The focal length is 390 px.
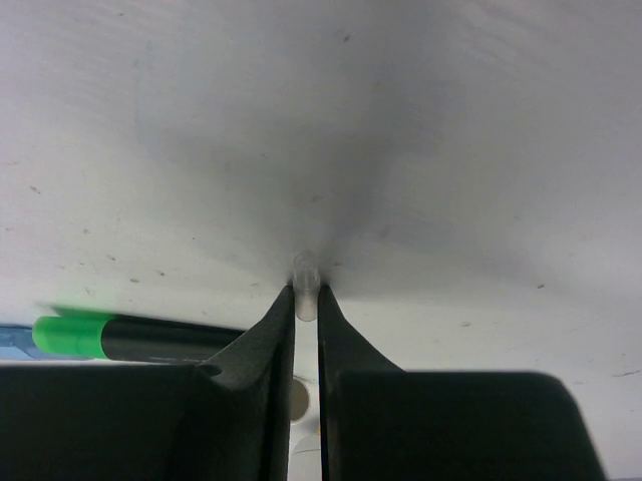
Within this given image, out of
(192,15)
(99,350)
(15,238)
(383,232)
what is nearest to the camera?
(192,15)

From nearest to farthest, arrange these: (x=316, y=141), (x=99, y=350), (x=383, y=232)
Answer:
(x=316, y=141) → (x=383, y=232) → (x=99, y=350)

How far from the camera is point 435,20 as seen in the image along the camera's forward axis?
0.069 metres

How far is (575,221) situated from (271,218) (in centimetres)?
8.6

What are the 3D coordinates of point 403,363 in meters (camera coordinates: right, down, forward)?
(0.040, 0.062, 0.203)

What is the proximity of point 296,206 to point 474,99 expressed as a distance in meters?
0.054

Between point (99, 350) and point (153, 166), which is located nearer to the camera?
point (153, 166)

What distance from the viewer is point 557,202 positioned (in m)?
0.102

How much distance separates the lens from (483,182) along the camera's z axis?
0.098 m

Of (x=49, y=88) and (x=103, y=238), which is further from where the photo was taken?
(x=103, y=238)

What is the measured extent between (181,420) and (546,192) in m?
0.098

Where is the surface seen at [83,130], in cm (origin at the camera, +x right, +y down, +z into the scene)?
(-6.0, -2.8, 9.6)

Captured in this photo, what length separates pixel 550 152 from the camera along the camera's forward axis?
89mm

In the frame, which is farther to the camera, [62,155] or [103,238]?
[103,238]

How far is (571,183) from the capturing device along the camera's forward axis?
0.316 ft

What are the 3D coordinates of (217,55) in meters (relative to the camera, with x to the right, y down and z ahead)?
(-0.022, -0.037, 0.077)

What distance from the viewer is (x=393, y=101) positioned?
8.2 centimetres

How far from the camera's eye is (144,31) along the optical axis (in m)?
0.074

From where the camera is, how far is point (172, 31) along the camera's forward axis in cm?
7.4

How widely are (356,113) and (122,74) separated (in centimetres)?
5.1

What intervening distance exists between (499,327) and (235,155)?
0.417 feet

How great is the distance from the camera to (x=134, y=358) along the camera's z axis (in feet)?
0.596
